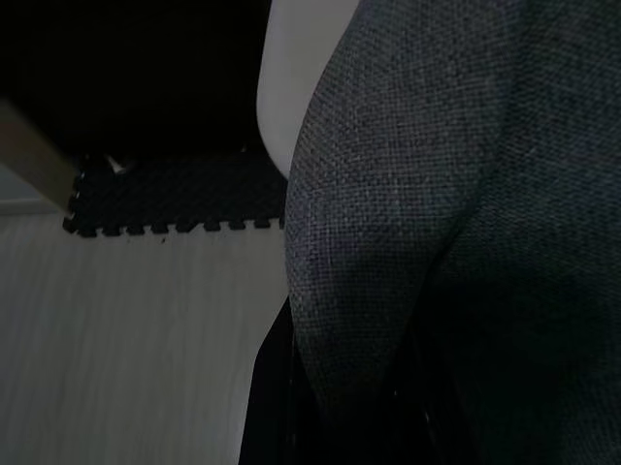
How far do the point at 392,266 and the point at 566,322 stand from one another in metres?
0.04

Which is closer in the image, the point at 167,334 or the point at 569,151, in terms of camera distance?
the point at 569,151

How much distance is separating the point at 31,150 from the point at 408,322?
0.94m

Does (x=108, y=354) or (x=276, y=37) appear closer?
(x=276, y=37)

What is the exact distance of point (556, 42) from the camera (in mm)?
60

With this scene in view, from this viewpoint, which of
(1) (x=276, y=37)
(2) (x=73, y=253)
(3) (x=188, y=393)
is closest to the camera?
(1) (x=276, y=37)

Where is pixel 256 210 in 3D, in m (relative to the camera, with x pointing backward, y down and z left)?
(-0.850, -0.041, 0.119)

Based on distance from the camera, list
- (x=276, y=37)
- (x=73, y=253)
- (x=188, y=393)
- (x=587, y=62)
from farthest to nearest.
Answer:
1. (x=73, y=253)
2. (x=188, y=393)
3. (x=276, y=37)
4. (x=587, y=62)

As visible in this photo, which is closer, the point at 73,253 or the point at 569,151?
the point at 569,151

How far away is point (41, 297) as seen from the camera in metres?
0.82

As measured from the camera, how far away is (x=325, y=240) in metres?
0.06

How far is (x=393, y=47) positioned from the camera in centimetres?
6.0

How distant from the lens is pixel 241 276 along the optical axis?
809 mm

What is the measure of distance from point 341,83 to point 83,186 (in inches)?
39.12

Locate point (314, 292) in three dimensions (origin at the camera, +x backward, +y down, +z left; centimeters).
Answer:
(-6.2, 1.0, 0.0)

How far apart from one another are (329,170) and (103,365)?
862mm

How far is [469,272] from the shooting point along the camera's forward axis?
0.249ft

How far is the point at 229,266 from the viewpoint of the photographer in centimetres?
81.8

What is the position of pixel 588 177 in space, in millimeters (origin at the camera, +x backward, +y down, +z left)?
(-64, -9, -46)

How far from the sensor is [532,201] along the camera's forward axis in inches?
2.63

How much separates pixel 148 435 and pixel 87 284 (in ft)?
1.10

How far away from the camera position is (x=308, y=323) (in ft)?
0.20

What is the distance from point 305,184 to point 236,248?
2.573 ft
